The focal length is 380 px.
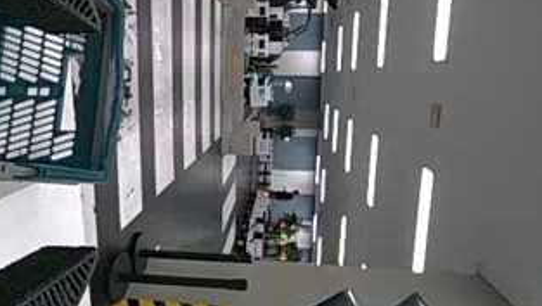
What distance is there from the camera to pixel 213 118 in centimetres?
580.2

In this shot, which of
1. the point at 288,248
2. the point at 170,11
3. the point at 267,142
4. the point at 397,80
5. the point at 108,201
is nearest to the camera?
the point at 108,201

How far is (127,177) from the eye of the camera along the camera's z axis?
2616 mm

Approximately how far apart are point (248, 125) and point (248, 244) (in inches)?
126.75

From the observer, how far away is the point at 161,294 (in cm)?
262.3

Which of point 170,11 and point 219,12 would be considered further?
point 219,12

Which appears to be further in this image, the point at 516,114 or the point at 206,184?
the point at 206,184

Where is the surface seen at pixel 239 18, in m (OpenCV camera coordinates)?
(-0.636, -2.703, 7.382)

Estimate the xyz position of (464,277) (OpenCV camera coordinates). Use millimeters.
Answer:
(1516, 982, 3118)

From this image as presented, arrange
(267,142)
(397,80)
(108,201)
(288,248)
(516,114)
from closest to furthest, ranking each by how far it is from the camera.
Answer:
1. (108,201)
2. (516,114)
3. (397,80)
4. (288,248)
5. (267,142)

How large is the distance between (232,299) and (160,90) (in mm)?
1835

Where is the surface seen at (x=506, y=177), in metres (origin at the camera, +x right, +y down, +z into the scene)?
(1.679, 0.171, 2.839)

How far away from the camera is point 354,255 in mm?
7639

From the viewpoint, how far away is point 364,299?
2.73m

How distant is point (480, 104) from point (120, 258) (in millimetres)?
3032

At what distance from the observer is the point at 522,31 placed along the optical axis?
106.13 inches

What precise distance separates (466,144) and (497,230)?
2.689 feet

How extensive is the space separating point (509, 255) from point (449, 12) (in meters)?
2.35

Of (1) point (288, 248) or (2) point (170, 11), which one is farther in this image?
(1) point (288, 248)

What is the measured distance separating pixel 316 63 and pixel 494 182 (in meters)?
10.15

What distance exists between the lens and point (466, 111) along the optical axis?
344.3cm

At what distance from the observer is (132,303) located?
251.0 centimetres

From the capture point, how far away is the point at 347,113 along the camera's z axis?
9094 millimetres
